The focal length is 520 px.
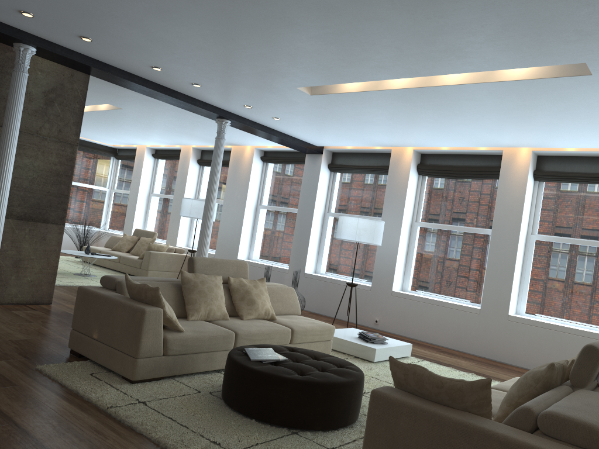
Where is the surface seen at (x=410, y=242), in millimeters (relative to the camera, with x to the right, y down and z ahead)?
(1858, 307, 8649)

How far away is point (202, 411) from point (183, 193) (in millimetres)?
8992

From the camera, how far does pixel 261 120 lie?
804 cm

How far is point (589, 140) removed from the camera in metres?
6.31

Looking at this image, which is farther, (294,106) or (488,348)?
(488,348)

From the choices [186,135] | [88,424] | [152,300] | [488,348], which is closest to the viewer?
[88,424]

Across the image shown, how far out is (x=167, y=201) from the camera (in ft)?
42.4

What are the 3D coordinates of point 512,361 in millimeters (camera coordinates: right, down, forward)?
(2924, 1878, 7133)

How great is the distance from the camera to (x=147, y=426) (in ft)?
10.2

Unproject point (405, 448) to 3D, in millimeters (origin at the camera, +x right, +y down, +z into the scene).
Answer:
(501, 1055, 2446)

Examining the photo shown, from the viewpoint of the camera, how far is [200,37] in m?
4.85

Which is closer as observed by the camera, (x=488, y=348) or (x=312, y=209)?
(x=488, y=348)

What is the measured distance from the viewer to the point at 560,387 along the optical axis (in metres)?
2.85

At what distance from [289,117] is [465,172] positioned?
2890 mm

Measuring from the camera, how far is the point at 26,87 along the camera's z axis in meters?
5.69

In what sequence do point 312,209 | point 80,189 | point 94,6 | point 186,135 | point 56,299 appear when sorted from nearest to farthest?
point 94,6 → point 56,299 → point 312,209 → point 186,135 → point 80,189

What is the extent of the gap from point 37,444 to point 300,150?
744 centimetres

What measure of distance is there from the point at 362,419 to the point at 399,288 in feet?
16.0

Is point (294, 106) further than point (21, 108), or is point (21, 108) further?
point (294, 106)

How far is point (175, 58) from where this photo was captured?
5.59 meters

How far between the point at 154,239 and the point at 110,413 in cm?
812

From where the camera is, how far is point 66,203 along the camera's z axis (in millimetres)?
6431

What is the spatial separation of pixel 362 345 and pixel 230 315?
1.65 metres
